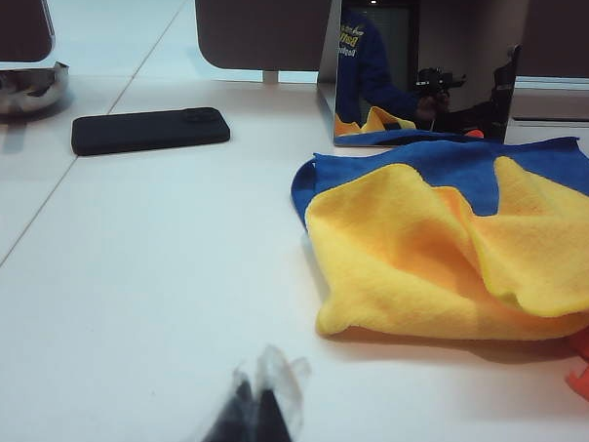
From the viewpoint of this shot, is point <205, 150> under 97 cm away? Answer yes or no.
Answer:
Yes.
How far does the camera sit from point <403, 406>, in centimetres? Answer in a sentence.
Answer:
The camera sees point <403, 406> at a depth of 23.5 cm.
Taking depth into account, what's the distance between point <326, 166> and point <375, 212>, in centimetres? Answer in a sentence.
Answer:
The 3D distance between point <326, 166> and point <375, 212> comes to 13.4 cm.
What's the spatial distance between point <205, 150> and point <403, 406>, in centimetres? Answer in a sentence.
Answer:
The distance of point <205, 150> from point <403, 406> is about 33.1 cm.
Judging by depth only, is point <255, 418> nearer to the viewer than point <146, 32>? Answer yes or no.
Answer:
Yes.
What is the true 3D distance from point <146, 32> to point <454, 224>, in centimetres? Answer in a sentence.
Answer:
Going straight from point <146, 32> to point <454, 224> covers 78.0 cm.
